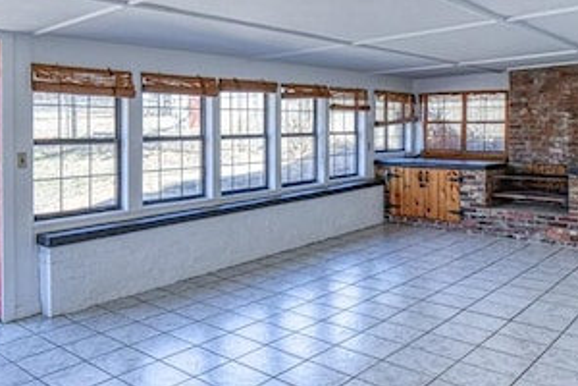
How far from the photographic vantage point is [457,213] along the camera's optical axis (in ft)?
27.4

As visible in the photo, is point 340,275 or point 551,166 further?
point 551,166

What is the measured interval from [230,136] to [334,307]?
2.41 meters

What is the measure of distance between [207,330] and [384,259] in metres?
2.94

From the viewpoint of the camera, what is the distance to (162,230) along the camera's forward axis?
5.22 m

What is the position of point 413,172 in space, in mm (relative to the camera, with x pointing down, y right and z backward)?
(-348, 1763, -8696)

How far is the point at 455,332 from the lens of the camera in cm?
450

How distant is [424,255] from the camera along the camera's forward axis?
6901 mm

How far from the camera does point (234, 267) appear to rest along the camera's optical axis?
606cm

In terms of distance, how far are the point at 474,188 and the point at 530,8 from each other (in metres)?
4.46

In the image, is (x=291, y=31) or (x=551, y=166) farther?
(x=551, y=166)

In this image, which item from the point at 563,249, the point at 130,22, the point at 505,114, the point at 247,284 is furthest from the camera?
the point at 505,114

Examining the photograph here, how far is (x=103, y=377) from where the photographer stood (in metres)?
3.42

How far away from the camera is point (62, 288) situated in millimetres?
4417

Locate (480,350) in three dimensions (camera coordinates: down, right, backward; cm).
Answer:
(104, 125, -421)

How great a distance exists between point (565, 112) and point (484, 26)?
4.02 metres

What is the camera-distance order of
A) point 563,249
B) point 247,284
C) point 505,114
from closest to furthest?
point 247,284, point 563,249, point 505,114

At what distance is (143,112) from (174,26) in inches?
55.9

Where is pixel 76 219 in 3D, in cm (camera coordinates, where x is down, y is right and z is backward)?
(23, -192, -473)

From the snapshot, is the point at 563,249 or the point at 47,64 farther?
the point at 563,249

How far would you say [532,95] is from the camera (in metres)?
8.21

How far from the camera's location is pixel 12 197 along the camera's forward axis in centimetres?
415

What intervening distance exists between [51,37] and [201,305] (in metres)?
2.63
